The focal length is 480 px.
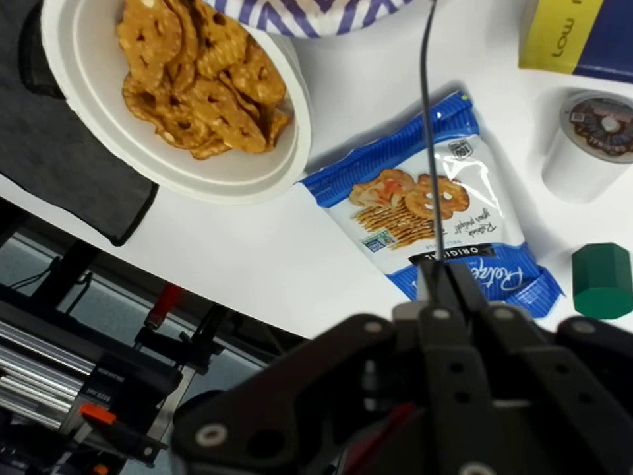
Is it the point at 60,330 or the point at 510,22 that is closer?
the point at 510,22

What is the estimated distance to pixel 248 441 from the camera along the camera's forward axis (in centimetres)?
8.6

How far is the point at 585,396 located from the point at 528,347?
1.8 cm

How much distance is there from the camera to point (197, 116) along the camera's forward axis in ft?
1.052

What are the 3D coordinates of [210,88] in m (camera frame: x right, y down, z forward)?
(-0.063, -0.090, 0.298)

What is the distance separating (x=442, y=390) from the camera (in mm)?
89

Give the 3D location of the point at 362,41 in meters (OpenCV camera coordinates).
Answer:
(0.026, -0.112, 0.275)

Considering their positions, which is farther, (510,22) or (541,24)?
(510,22)

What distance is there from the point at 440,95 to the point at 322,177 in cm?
10.2

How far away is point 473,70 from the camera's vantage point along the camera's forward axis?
0.266m

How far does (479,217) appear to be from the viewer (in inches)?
11.85

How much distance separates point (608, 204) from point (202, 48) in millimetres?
270

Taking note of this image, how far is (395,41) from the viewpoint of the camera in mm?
269

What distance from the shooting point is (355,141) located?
331mm

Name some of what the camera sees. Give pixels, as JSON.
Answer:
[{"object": "handle", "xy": [432, 152]}]

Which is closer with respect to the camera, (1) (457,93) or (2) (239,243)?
(1) (457,93)

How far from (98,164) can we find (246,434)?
409mm

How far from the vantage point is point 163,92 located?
305mm
